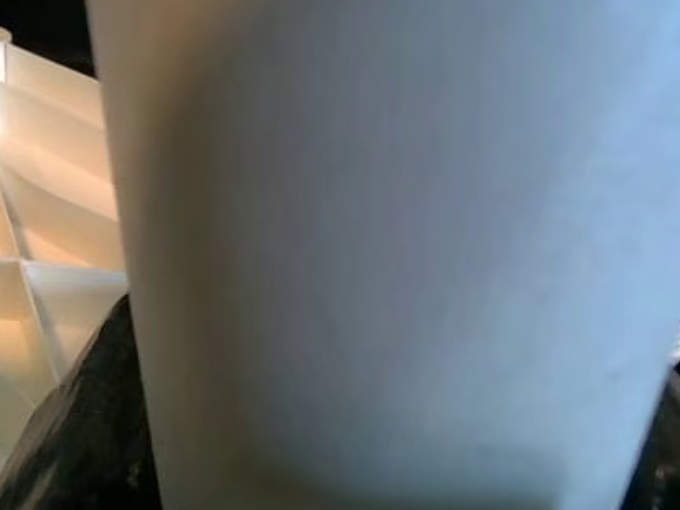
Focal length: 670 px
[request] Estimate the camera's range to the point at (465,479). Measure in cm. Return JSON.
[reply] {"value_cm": 5.5}
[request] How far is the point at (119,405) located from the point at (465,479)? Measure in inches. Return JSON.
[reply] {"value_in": 1.3}
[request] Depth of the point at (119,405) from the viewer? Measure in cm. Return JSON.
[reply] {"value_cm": 6.3}
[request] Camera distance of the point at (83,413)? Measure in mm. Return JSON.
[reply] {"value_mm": 62}
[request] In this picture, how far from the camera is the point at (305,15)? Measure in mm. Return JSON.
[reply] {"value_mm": 45}
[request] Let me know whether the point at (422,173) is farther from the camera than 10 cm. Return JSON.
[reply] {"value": false}
